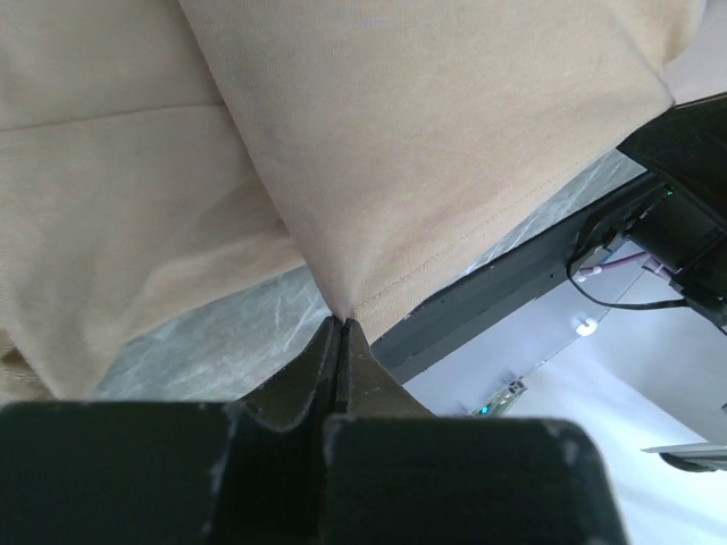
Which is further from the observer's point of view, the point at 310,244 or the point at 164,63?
the point at 310,244

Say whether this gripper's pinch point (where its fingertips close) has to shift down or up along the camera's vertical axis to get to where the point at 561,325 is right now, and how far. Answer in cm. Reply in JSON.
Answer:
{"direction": "down", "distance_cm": 5.9}

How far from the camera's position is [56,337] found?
116 millimetres

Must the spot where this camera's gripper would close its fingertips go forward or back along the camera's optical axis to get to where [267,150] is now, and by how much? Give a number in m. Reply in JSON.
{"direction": "back", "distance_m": 0.023}

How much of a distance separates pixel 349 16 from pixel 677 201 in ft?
1.356

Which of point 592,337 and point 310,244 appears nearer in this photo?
point 310,244

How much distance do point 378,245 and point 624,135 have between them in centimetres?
12.8

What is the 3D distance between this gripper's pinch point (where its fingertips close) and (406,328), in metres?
0.167

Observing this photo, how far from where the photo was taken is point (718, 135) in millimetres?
174

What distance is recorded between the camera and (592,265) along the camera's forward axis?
0.503 metres

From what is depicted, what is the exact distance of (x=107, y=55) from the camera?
3.65 inches

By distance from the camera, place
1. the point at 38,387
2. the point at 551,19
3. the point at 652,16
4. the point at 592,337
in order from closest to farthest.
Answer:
the point at 38,387, the point at 551,19, the point at 652,16, the point at 592,337

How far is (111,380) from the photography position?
0.174m

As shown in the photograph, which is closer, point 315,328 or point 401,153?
point 401,153

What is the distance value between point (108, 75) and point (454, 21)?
0.095 metres

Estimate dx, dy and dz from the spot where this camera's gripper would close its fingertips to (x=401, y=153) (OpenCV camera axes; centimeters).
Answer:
(1.9, -5.8, -0.2)

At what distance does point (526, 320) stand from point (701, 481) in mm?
751

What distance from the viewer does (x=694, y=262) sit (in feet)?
1.270

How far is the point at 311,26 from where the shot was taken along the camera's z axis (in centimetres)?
10.8

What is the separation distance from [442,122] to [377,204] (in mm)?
35

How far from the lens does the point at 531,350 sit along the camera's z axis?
2.196 ft

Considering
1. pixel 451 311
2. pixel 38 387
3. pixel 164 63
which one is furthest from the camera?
pixel 451 311

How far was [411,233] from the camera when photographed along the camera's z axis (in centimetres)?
16.0

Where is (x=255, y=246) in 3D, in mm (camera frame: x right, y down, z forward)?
(-38, -10, 160)

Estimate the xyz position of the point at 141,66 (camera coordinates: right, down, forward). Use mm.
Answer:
(-49, -46, 97)

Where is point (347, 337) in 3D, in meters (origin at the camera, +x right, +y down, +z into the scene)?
(-0.004, 0.017, 0.122)

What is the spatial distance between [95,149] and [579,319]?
77.9 centimetres
